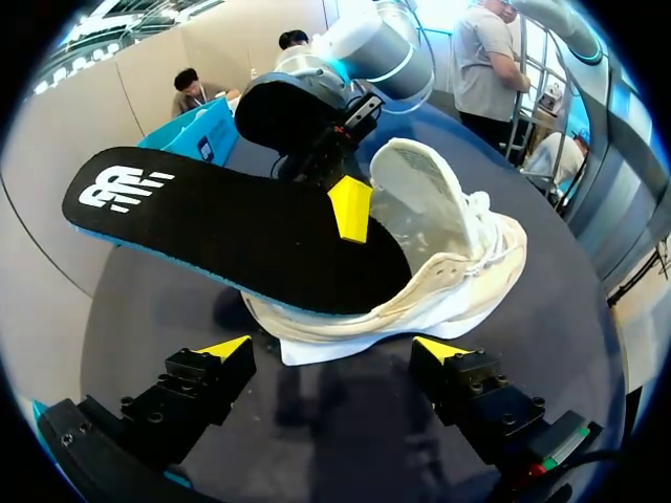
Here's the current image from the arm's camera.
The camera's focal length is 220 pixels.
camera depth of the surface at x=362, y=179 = 14.3 centimetres
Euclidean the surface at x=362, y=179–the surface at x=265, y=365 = 18.1 centimetres
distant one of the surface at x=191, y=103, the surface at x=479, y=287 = The surface at x=191, y=103
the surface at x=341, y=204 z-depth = 13.6 centimetres
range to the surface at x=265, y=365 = 18.6 centimetres
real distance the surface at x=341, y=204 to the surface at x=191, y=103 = 217.8 centimetres
